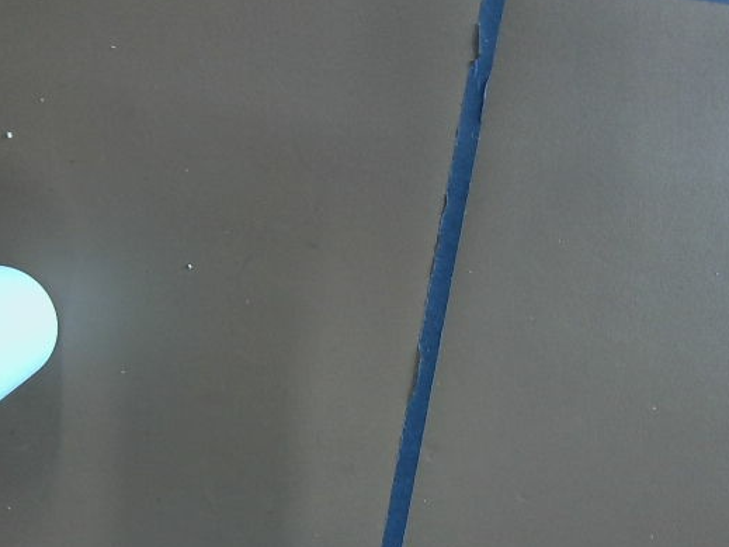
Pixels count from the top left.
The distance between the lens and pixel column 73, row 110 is 30.4 cm.
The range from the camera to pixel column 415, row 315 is 31.0 cm.
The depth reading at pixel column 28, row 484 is 32.2 cm.
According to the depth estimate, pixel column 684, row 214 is 30.2 cm from the camera.
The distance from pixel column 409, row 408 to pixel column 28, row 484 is 19.8 cm.
